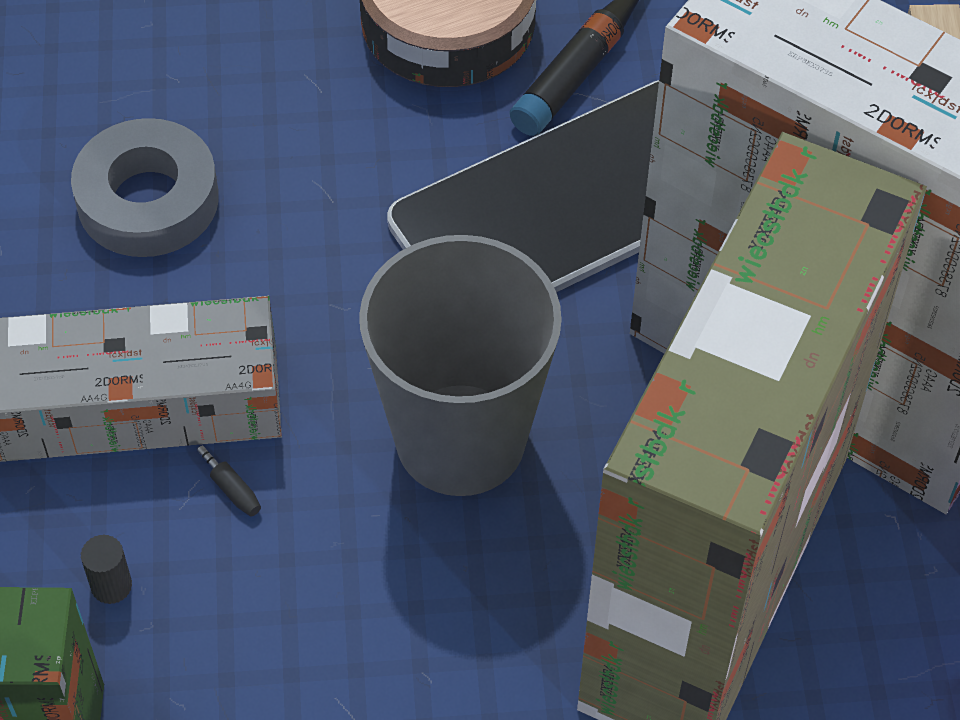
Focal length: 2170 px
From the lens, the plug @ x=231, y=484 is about 36.0 inches away.
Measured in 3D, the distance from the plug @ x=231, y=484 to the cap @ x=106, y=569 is 2.8 inches.
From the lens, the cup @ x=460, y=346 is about 36.6 inches away.
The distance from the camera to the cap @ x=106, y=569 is 34.3 inches.
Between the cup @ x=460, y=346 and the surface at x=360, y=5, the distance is 8.1 inches.
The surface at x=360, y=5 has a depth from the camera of 41.1 inches.
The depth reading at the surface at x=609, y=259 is 38.7 inches.
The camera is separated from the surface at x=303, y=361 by 37.8 inches.
